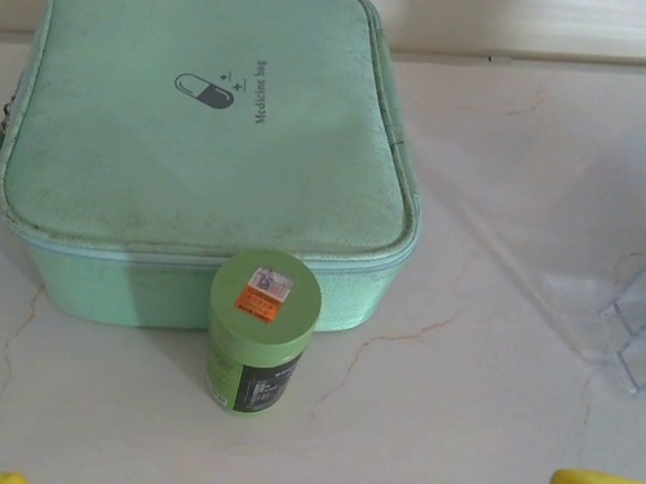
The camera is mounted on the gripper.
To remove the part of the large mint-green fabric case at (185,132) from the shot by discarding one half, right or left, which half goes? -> left
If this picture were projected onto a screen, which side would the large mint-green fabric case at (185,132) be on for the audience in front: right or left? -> left
